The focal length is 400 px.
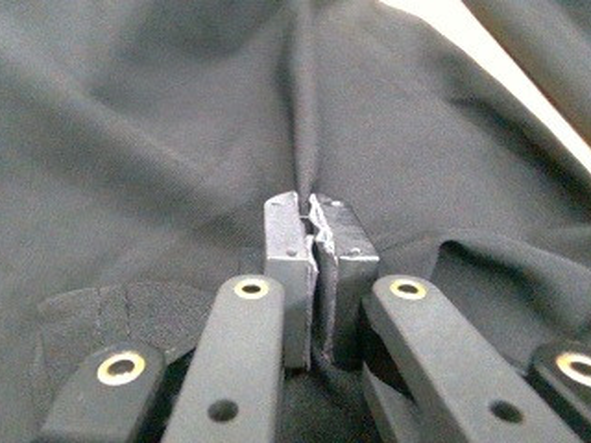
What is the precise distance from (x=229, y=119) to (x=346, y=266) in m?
0.104

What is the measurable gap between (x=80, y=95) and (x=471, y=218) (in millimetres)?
153

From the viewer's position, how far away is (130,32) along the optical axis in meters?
0.160

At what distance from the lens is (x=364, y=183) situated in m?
0.152

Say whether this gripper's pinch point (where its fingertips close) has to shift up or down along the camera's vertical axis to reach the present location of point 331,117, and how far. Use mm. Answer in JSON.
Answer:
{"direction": "up", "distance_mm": 45}

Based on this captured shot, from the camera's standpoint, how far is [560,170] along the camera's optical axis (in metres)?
0.168

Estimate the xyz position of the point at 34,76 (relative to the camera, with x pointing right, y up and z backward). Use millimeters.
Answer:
(-99, 55, -143)

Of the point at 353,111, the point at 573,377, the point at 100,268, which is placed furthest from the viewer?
the point at 353,111

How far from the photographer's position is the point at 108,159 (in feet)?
0.462

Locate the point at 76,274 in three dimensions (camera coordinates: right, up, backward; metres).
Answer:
(-0.068, -0.016, -0.120)

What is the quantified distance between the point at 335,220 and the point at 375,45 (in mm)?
119

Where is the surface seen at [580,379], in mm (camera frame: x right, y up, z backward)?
(40, -22, -59)

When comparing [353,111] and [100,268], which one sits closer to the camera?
[100,268]

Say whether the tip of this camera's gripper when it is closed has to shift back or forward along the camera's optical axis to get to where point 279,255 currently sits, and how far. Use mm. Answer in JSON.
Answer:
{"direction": "back", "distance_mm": 28}

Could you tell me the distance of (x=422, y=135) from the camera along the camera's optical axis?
168 mm

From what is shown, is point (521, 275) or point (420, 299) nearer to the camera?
point (420, 299)

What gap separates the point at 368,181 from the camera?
0.153m

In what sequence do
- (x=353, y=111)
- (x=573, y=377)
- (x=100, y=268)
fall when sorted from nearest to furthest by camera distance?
(x=573, y=377)
(x=100, y=268)
(x=353, y=111)

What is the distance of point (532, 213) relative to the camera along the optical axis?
6.12 inches

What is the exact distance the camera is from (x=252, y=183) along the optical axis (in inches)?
5.75

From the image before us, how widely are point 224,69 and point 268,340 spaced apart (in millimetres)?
140

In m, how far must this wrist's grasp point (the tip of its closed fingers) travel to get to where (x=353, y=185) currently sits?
0.047

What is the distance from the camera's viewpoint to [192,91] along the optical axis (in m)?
0.166

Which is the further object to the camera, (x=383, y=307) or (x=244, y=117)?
(x=244, y=117)

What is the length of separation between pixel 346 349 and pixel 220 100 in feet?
0.392

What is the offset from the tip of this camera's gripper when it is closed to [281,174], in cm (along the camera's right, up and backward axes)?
(-0.7, 2.0, -4.0)
